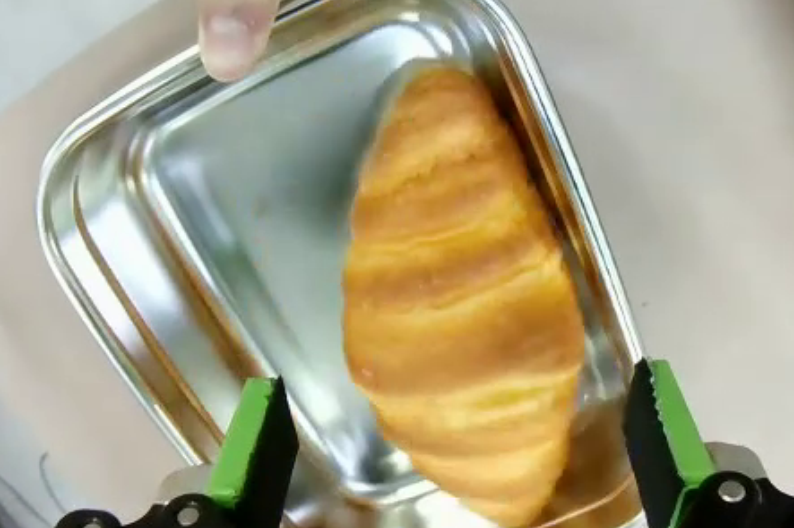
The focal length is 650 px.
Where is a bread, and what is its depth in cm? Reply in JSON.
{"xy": [461, 310], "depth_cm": 16.5}
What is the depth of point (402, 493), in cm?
23.8
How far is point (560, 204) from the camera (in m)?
0.168
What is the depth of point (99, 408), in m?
0.229
